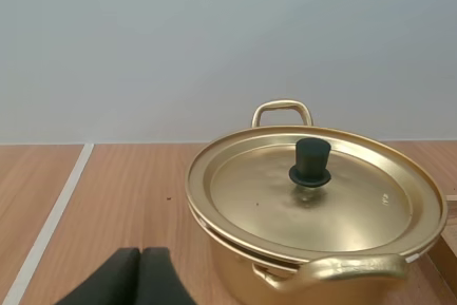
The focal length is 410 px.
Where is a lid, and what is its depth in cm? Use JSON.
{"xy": [298, 194], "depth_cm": 27.0}
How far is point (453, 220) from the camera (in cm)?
34.6
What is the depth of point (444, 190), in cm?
39.9
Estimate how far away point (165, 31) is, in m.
0.432
